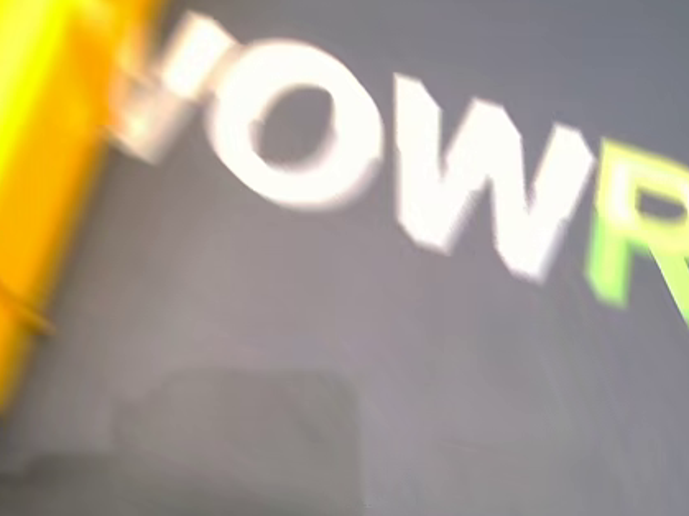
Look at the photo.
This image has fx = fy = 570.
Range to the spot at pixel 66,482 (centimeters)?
13.2 cm
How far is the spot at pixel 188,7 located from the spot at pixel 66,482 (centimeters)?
14.1 cm
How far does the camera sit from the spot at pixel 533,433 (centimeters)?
15.3 cm
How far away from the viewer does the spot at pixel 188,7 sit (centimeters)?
18.1 cm
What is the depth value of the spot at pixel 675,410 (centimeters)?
16.1 cm
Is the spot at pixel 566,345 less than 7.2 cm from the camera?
no
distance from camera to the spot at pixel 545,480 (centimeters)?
14.9 cm
